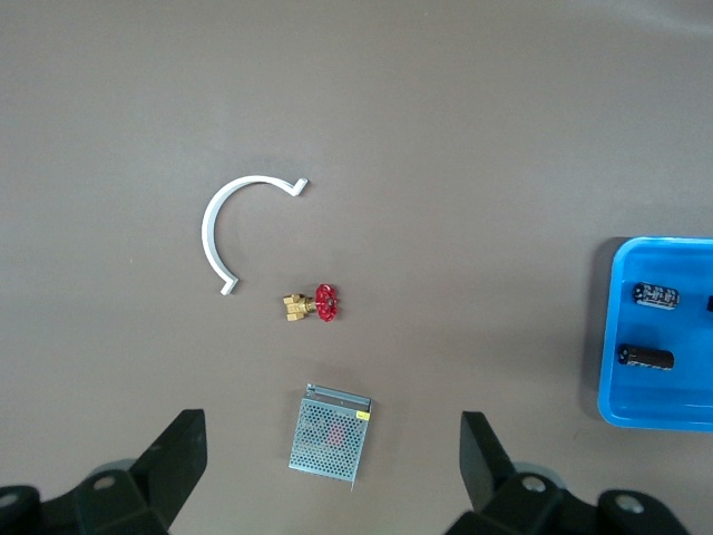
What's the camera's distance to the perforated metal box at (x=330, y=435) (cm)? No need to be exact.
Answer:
approx. 62 cm
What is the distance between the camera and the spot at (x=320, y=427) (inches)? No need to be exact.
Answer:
approx. 24 in
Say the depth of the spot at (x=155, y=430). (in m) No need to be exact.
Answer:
approx. 0.67 m
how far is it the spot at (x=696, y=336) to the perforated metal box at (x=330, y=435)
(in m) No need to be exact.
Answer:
approx. 0.53 m
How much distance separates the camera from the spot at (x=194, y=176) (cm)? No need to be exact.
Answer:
approx. 62 cm
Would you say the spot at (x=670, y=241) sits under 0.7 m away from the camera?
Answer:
yes
